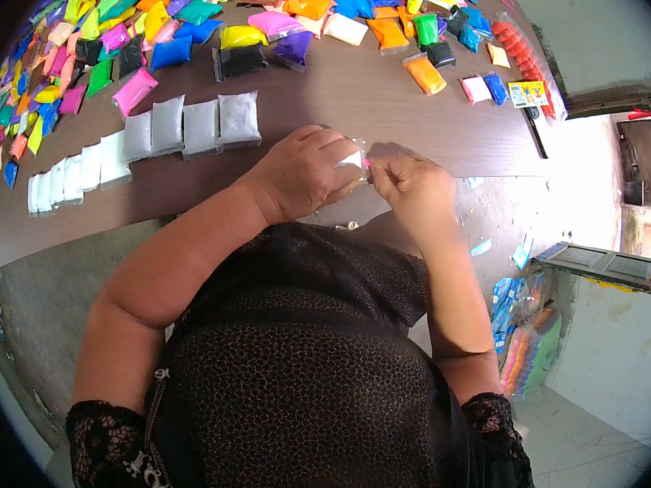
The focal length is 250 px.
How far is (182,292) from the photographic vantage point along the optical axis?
0.22 metres

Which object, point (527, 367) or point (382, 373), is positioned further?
point (527, 367)

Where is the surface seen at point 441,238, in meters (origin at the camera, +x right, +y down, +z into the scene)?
(0.124, -0.006, 0.250)

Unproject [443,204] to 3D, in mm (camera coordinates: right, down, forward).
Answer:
(123, -42, 239)

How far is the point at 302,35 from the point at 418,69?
17.6cm

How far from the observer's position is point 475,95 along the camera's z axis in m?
0.32

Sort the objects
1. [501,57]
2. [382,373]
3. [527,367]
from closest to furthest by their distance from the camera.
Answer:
[382,373], [501,57], [527,367]

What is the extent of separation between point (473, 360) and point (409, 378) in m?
0.13

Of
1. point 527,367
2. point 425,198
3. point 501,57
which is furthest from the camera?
point 527,367

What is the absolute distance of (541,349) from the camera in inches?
43.48

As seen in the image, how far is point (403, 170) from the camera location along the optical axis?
0.25 meters

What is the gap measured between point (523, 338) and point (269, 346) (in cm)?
183.1

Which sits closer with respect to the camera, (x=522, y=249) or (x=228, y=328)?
(x=228, y=328)

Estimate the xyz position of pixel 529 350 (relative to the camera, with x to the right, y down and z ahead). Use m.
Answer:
(1.381, 0.761, 1.170)

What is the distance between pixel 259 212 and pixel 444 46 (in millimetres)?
398

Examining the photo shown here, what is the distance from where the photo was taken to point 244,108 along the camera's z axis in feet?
0.81

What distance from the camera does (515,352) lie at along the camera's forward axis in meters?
1.28

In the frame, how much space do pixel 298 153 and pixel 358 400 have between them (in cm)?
23.0

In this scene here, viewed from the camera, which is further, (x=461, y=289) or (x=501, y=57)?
(x=501, y=57)

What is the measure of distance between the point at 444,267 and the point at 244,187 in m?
0.23

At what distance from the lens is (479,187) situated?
1106 millimetres

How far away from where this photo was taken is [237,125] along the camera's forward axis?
250 millimetres

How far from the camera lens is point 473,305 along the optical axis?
0.27 metres
